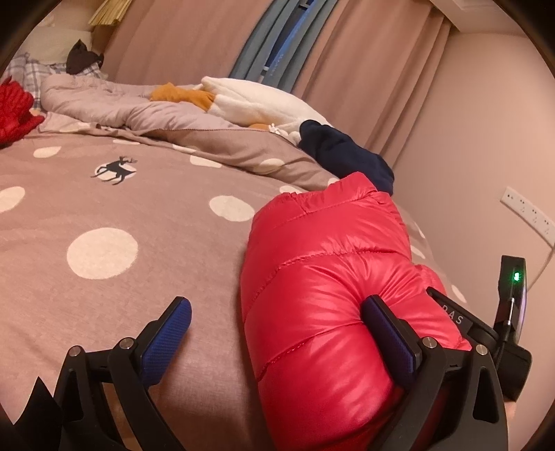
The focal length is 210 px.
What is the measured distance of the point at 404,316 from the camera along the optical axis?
97 mm

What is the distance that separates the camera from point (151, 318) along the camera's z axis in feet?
0.385

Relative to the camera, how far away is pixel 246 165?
0.419m

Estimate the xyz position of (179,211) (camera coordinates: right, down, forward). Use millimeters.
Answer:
(-113, -32, 230)

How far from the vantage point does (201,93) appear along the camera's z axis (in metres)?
0.506

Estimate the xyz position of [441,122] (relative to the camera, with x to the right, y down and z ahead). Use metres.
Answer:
(1.032, -0.726, 0.892)

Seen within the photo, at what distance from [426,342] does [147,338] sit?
4.60 inches

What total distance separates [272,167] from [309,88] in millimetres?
912

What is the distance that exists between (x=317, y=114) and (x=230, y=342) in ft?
2.608

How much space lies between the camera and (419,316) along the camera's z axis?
0.093 metres

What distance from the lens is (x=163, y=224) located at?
0.652 feet

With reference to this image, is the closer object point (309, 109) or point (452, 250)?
point (309, 109)

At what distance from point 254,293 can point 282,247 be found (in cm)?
3.3

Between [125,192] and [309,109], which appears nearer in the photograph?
[125,192]

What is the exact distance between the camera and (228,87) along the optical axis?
51.4cm

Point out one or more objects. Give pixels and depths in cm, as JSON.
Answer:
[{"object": "navy garment", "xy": [343, 153], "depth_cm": 51.1}, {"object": "dotted bedspread", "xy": [104, 215], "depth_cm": 16.4}]

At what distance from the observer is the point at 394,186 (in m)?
1.267

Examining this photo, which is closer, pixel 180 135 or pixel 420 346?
pixel 420 346
